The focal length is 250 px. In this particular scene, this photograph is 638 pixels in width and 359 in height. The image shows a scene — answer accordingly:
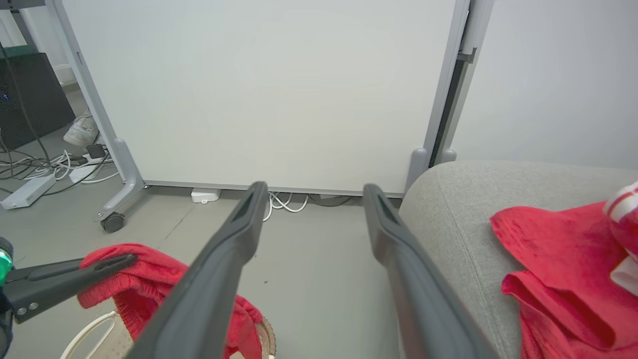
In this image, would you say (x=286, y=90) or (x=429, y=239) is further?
(x=286, y=90)

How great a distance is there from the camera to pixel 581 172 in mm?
357

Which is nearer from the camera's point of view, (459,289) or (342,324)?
(459,289)

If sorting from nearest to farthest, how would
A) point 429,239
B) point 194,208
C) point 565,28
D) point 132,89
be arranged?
point 429,239 < point 565,28 < point 132,89 < point 194,208

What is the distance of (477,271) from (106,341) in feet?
1.81

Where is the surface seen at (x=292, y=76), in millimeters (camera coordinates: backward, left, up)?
(-612, 63, 253)

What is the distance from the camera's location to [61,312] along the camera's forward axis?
0.53 m

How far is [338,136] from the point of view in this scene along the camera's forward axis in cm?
68.7

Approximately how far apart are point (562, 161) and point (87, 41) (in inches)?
52.37

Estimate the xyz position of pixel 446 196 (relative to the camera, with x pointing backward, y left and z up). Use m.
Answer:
(-0.352, -0.188, -0.028)

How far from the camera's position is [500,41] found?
1.693ft

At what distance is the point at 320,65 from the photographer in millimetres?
592

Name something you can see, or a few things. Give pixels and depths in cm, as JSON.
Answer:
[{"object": "caster", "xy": [112, 222], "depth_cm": 73.9}, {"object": "held garment", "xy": [150, 269], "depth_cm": 20.6}, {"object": "white partition panel", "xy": [259, 89], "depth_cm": 63.9}, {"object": "white shoe", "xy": [82, 130], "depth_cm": 114.0}]

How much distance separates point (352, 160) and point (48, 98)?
2.02 m

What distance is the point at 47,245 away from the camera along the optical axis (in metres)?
0.70

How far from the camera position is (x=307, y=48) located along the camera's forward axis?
57.3cm

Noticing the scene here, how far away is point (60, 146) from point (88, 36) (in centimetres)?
103.7

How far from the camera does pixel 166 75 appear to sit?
0.64 metres
